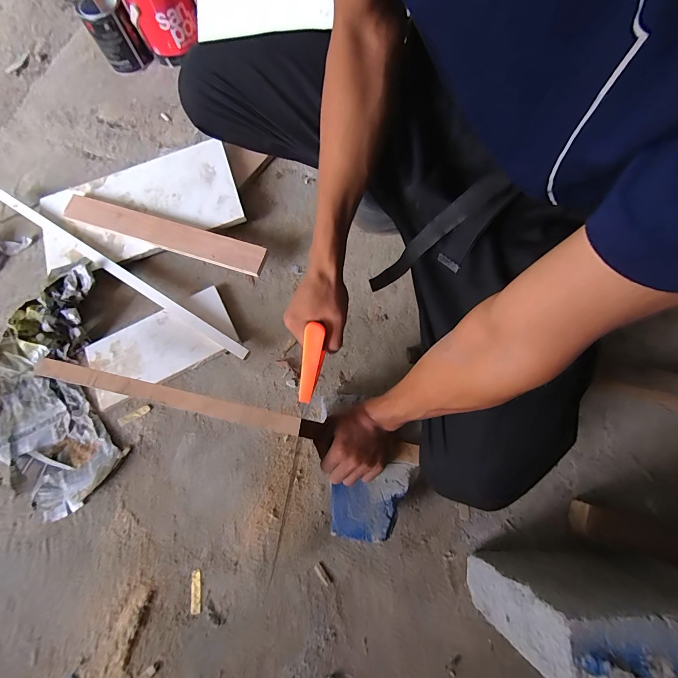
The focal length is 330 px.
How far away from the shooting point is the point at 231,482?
553mm

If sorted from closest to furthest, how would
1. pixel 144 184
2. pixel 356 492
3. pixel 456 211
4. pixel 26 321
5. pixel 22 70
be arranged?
pixel 456 211, pixel 356 492, pixel 26 321, pixel 144 184, pixel 22 70

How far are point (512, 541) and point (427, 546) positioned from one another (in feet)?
0.478

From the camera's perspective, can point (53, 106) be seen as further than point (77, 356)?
Yes

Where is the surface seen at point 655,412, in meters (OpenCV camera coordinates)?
(0.538, 0.126, 0.554)

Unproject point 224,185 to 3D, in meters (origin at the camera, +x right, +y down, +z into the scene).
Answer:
(-0.243, -0.325, 0.689)

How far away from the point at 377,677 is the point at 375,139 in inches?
28.11

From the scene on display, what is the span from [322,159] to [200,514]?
1.848 ft

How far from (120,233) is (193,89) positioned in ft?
1.181

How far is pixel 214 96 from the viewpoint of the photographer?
46.5 cm

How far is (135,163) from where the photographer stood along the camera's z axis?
76.9 centimetres

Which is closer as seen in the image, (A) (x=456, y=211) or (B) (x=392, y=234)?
(A) (x=456, y=211)

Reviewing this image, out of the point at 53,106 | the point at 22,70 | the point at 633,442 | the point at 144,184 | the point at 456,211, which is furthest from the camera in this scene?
the point at 22,70

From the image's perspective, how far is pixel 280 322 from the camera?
2.097ft

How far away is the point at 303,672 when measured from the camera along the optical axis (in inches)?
18.57

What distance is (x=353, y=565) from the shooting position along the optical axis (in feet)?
1.679

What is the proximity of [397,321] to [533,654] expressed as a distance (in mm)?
477

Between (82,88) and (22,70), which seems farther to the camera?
(22,70)

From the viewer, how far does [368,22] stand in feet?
1.028

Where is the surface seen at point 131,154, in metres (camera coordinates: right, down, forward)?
(-0.502, -0.445, 0.787)

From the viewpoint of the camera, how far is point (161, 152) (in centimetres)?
78.8

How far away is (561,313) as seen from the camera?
0.655 ft

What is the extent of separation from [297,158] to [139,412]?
51.7 cm
